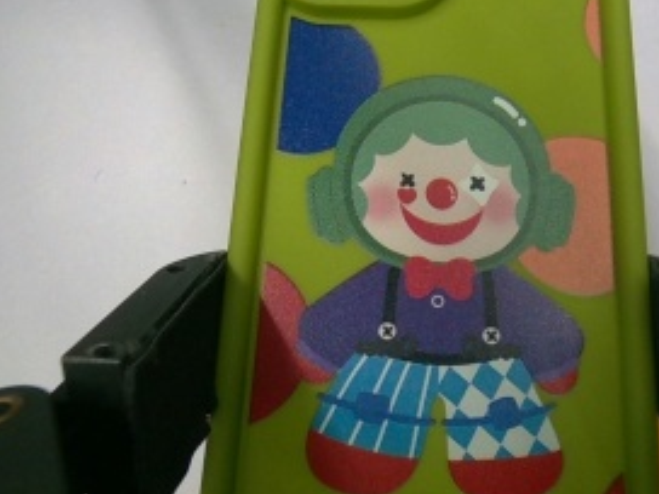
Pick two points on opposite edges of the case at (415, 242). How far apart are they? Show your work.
Actual span ≈ 6.6 cm
Edge pixels: (231, 242), (643, 242)
Span in pixels = 643 − 231 = 412 px
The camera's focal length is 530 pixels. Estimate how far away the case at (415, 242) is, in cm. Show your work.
Distance from the camera = focal length × actual span / span in pixels = 530 × 6.6 / 412 = 8.5 cm
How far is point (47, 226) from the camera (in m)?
0.191
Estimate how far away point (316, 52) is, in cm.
9.4
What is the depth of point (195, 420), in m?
0.074
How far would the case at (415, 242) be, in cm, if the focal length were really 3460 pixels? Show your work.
Distance from the camera = focal length × actual span / span in pixels = 3460 × 6.6 / 412 = 55.4 cm
